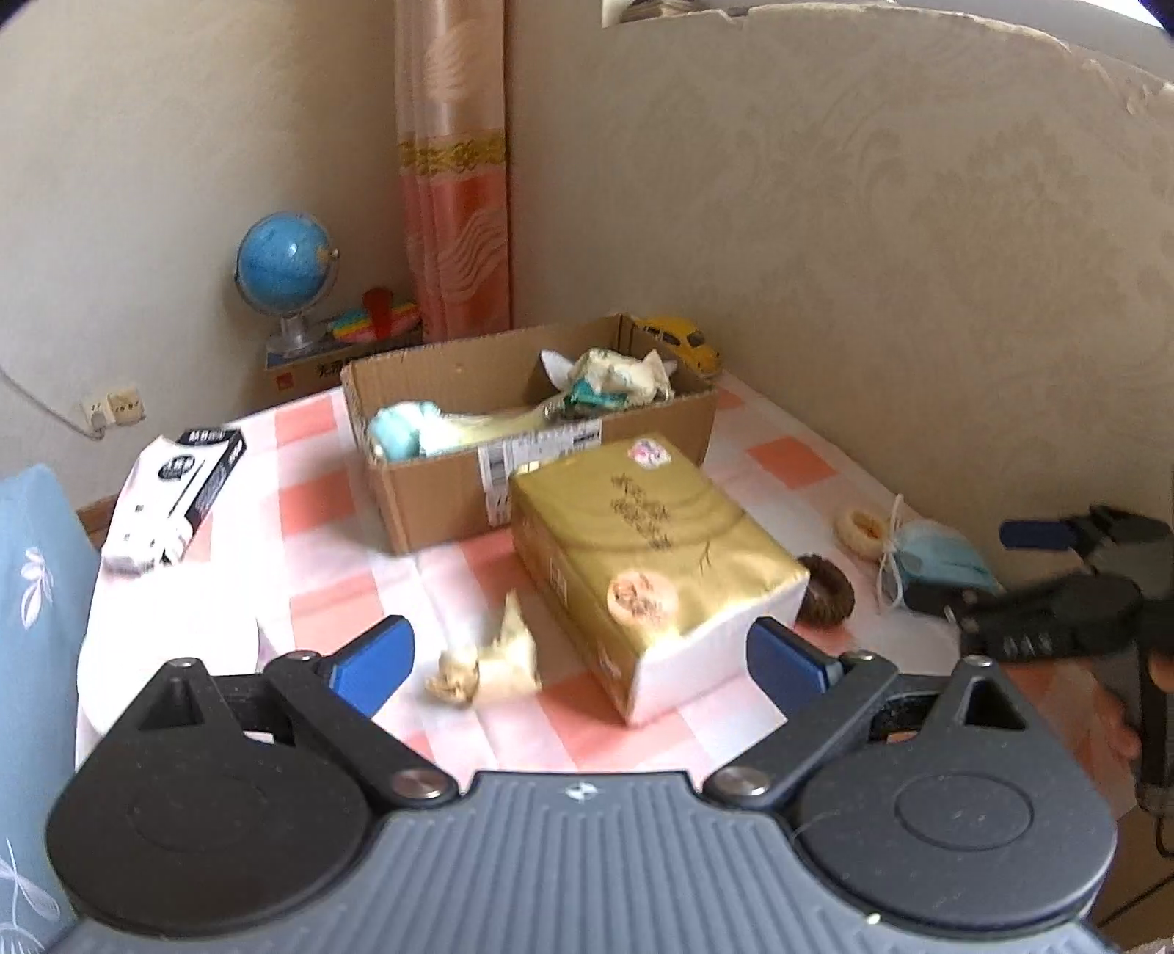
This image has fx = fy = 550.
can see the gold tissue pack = Yes
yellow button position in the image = No yellow button visible
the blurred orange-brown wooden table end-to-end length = Not visible
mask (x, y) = (943, 558)
